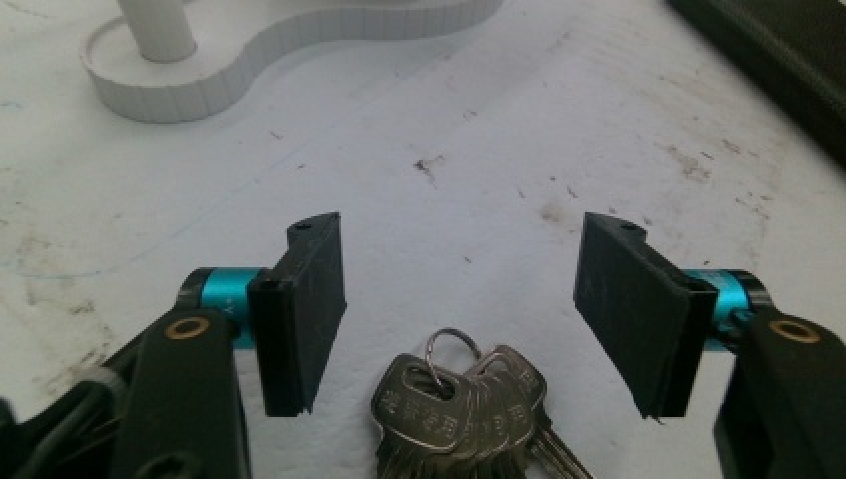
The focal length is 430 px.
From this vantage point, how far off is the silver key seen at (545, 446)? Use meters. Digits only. 0.112
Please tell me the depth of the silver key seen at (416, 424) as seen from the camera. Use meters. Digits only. 0.107
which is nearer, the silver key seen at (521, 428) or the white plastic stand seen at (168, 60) silver key
